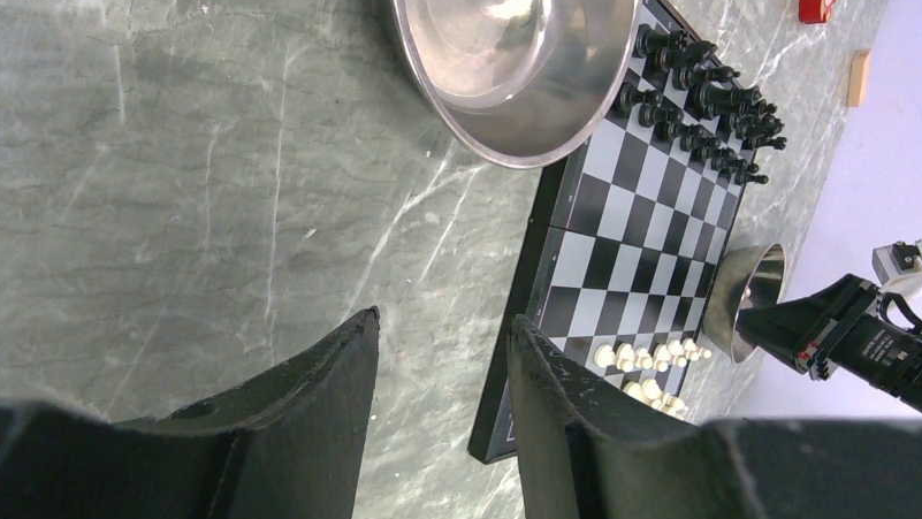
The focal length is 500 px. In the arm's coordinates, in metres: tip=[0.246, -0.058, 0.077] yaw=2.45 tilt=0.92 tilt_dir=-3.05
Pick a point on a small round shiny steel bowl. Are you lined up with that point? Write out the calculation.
Small round shiny steel bowl: pixel (516, 47)
Where the gripper would land if lowered vertically: (327, 268)
Offset right in the picture ≈ 0.099 m
Offset up in the picture ≈ 0.089 m
Picture right, in the arm's axes = (cos(yaw), sin(yaw)) = (cos(2.45), sin(2.45)) = (-0.770, 0.638)
Picture up, in the arm's axes = (-sin(yaw), cos(yaw)) = (-0.638, -0.770)
Move = offset right × picture right + offset up × picture up = 0.099 × (-0.770, 0.638) + 0.089 × (-0.638, -0.770) = (-0.133, -0.005) m
Target = tip + move = (0.246, -0.058) + (-0.133, -0.005) = (0.113, -0.063) m
Length of the move = √((-0.133)² + (-0.005)²) = 0.133 m
Lined up (within 0.02 m)? 0.133 ≥ 0.02, so no
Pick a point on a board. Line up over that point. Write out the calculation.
Board: pixel (634, 208)
Where the gripper would land if lowered vertically: (327, 268)
Offset right in the picture ≈ 0.209 m
Offset up in the picture ≈ 0.002 m
Picture right, in the arm's axes = (cos(yaw), sin(yaw)) = (cos(2.45), sin(2.45)) = (-0.770, 0.638)
Picture up, in the arm's axes = (-sin(yaw), cos(yaw)) = (-0.638, -0.770)
Move = offset right × picture right + offset up × picture up = 0.209 × (-0.770, 0.638) + 0.002 × (-0.638, -0.770) = (-0.162, 0.132) m
Target = tip + move = (0.246, -0.058) + (-0.162, 0.132) = (0.084, 0.074) m
Length of the move = √((-0.162)² + 0.132²) = 0.209 m
Already lined up (within 0.02 m)? 0.209 ≥ 0.02, so no
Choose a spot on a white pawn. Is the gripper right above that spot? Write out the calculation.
White pawn: pixel (604, 357)
Where the gripper would land if lowered vertically: (327, 268)
Offset right in the picture ≈ 0.194 m
Offset up in the picture ≈ -0.101 m
Picture right, in the arm's axes = (cos(yaw), sin(yaw)) = (cos(2.45), sin(2.45)) = (-0.770, 0.638)
Picture up, in the arm's axes = (-sin(yaw), cos(yaw)) = (-0.638, -0.770)
Move = offset right × picture right + offset up × picture up = 0.194 × (-0.770, 0.638) + (-0.101) × (-0.638, -0.770) = (-0.085, 0.202) m
Target = tip + move = (0.246, -0.058) + (-0.085, 0.202) = (0.161, 0.144) m
Length of the move = √((-0.085)² + 0.202²) = 0.219 m
Lined up (within 0.02 m)? 0.219 ≥ 0.02, so no
